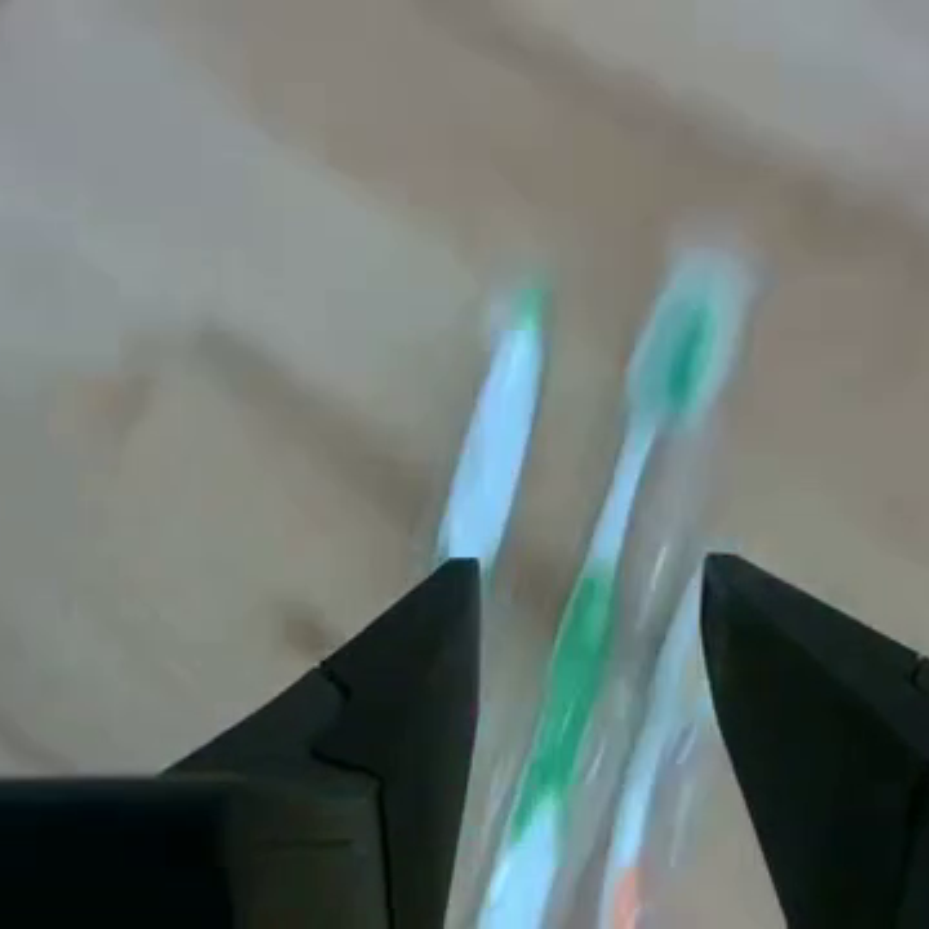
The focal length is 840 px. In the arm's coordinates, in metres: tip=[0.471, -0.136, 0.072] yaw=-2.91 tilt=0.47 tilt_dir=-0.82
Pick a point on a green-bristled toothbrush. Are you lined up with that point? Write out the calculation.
Green-bristled toothbrush: pixel (690, 339)
Where the gripper would land: (662, 559)
Offset right in the picture ~ 0.006 m
Offset up in the picture ~ 0.048 m
Picture right, in the arm's axes = (cos(yaw), sin(yaw)) = (cos(-2.91), sin(-2.91)) = (-0.973, -0.230)
Picture up, in the arm's axes = (-sin(yaw), cos(yaw)) = (0.230, -0.973)
Move = offset right * picture right + offset up * picture up = 0.006 * (-0.973, -0.230) + 0.048 * (0.230, -0.973) = (0.005, -0.048) m
Goal = tip + move = (0.471, -0.136) + (0.005, -0.048) = (0.476, -0.184) m
Length of the move = sqrt(0.005**2 + (-0.048)**2) = 0.048 m
Lined up (within 0.02 m)? 0.048 >= 0.02, so no
